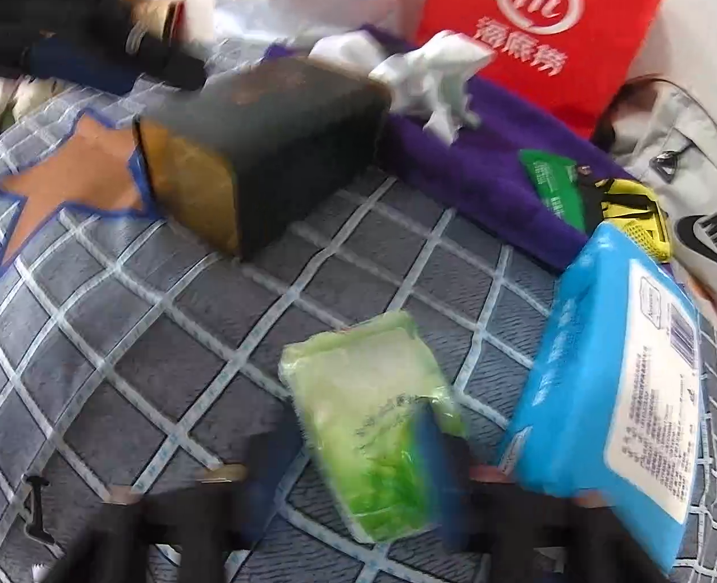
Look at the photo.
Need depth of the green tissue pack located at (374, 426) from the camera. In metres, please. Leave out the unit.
0.107
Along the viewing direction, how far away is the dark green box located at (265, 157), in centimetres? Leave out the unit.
12.7
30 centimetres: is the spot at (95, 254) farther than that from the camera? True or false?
false
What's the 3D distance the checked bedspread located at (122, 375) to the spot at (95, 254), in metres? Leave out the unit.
0.074
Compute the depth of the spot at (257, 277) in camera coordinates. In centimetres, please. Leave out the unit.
15.8
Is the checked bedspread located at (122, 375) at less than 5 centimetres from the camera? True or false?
false
